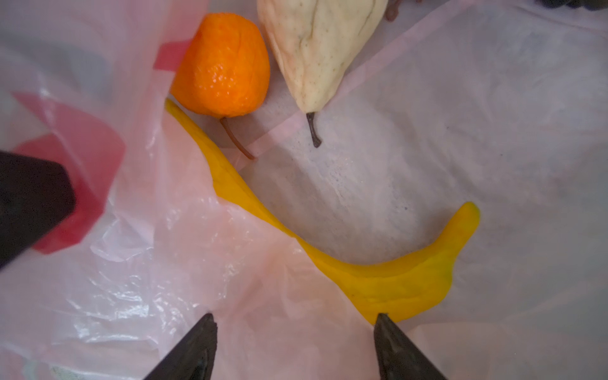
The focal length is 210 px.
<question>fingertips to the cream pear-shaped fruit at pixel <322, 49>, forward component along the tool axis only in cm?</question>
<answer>7.1 cm</answer>
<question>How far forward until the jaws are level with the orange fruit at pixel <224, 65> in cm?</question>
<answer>6.3 cm</answer>
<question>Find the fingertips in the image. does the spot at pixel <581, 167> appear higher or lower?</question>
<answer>higher</answer>
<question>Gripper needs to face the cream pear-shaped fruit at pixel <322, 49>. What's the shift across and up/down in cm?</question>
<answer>1.7 cm to the right and 10.5 cm up</answer>
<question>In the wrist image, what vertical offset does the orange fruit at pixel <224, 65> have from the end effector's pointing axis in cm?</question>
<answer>9.7 cm up</answer>
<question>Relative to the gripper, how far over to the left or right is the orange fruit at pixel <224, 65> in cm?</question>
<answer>3.3 cm to the left</answer>
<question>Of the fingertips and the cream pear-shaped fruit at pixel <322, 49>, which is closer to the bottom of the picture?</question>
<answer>the fingertips</answer>
